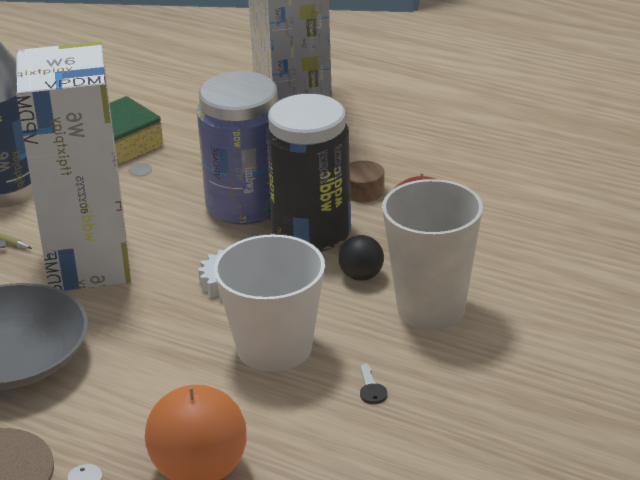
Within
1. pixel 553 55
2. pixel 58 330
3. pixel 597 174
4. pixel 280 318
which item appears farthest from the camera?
pixel 553 55

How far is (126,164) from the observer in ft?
4.834

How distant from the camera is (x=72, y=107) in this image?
1202 mm

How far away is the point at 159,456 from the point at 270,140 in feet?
1.105

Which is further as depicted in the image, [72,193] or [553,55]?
[553,55]

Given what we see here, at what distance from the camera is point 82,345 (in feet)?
4.058

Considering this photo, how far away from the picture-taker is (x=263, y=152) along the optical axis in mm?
1335

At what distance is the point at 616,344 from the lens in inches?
47.84

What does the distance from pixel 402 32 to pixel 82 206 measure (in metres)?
0.566

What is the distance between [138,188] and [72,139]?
0.726ft

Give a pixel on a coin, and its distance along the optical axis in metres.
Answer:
[140, 169], 1.461 metres

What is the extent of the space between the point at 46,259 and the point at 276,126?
22.8cm

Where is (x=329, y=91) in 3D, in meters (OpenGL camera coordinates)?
(0.009, 0.140, -1.408)

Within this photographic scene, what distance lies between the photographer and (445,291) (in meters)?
1.212

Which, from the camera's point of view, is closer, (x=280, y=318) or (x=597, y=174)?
(x=280, y=318)

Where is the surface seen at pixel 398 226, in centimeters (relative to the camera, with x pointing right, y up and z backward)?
(6.2, 1.1, -118.0)

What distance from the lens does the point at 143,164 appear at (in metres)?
1.468

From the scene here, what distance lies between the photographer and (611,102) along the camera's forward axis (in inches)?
60.79

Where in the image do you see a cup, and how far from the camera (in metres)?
(431,256), 1.185 metres
